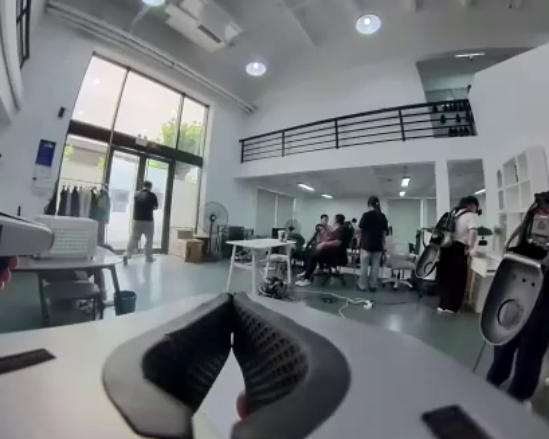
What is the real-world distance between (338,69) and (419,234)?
5192 mm

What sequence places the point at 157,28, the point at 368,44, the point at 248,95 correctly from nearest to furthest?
the point at 157,28 < the point at 368,44 < the point at 248,95

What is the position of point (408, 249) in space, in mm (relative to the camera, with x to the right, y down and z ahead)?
(2919, 681, 4210)

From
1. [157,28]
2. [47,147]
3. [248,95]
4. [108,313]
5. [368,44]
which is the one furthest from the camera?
[248,95]

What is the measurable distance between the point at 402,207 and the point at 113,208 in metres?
9.99

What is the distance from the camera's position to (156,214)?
519.7 cm

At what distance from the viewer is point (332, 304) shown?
127.29 inches

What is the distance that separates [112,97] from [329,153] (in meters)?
6.09

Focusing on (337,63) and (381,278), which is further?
(337,63)

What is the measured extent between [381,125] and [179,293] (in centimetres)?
597.3

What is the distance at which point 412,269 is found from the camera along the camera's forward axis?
396.3 cm

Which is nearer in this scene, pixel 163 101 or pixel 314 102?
pixel 163 101

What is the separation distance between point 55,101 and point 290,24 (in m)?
6.53

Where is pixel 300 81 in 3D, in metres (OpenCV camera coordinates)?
(1.030, -4.633, 6.074)

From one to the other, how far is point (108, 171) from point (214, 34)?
425.7 cm

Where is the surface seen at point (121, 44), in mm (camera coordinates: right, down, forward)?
(-3598, -4275, 3010)

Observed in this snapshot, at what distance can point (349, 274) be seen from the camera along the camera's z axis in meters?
5.18

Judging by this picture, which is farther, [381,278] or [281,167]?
[281,167]

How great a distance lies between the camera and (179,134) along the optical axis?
547.9 cm

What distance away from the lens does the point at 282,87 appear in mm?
6434

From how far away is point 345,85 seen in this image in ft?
17.42

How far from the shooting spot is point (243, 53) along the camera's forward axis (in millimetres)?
5512

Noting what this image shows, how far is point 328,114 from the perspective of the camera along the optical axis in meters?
5.63
